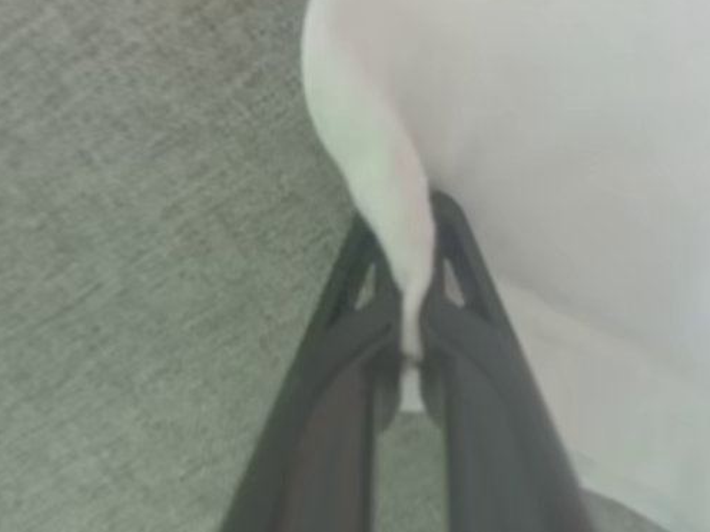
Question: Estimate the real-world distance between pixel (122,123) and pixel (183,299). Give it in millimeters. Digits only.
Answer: 25

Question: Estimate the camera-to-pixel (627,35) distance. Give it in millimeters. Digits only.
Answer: 94

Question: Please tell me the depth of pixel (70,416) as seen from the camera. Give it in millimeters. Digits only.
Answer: 110

